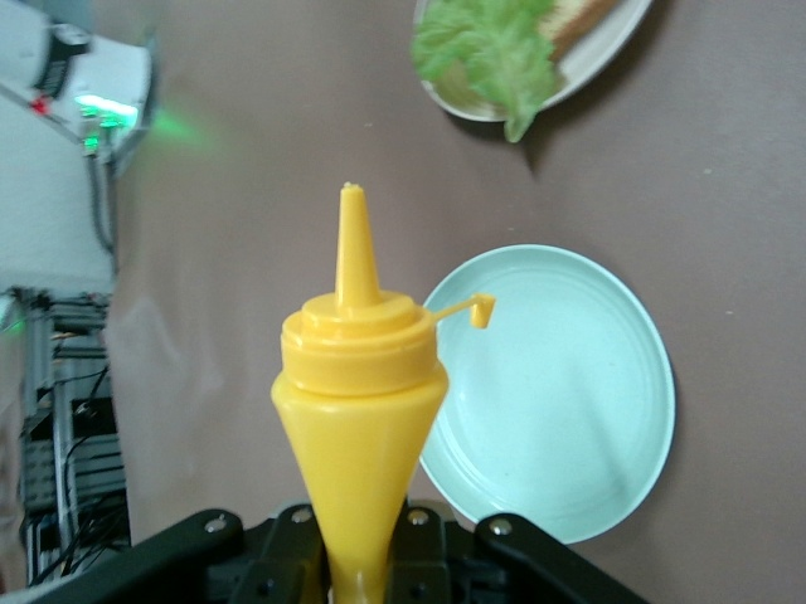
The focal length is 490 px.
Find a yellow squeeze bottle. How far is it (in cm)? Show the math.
Position in the image: (359, 389)
Opposite edges: (282, 370), (429, 425)
Size in the image = √((429 - 282)² + (425 - 370)²) = 157 px
True size ≈ 3.6 cm
Distance from the camera = focal length · true size / size in the image = 490 · 3.6 / 157 = 11.2 cm
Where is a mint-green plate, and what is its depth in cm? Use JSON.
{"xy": [556, 424], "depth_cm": 33.0}
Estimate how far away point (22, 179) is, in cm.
95.7
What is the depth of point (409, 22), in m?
0.459
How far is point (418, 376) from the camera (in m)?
0.111
